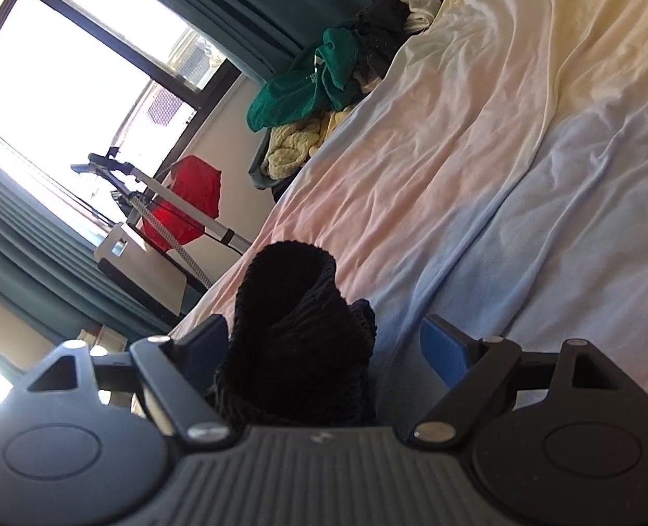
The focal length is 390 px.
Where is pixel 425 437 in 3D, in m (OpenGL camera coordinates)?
(0.017, -0.029, -0.058)

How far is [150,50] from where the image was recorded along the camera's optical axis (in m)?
1.576

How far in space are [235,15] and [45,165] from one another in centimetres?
139.7

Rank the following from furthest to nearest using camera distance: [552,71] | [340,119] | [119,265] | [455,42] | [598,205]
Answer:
1. [340,119]
2. [119,265]
3. [455,42]
4. [552,71]
5. [598,205]

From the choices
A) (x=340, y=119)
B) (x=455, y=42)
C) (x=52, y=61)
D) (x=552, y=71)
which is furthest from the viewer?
(x=52, y=61)

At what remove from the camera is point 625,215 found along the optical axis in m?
0.200

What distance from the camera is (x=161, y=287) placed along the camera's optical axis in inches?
49.28

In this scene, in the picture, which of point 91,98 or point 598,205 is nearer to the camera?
point 598,205

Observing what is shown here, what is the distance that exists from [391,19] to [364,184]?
95.1 centimetres

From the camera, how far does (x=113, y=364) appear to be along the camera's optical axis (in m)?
0.083

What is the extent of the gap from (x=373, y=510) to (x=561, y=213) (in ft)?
0.870

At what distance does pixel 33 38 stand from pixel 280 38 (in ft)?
4.740

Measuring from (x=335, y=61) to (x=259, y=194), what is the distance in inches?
32.93

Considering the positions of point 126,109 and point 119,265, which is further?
point 126,109

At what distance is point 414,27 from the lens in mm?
1080

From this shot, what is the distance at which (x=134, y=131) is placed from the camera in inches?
70.77

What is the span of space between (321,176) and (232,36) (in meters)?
1.220

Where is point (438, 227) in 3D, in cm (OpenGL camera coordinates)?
(11.0, 3.3, -36.1)

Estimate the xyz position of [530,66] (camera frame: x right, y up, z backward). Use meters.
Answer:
(0.235, 0.218, -0.353)

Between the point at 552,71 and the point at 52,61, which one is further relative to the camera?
the point at 52,61

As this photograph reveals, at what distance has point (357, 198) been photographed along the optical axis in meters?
0.513

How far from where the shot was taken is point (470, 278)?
289 mm

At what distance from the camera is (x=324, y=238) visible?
0.526 meters
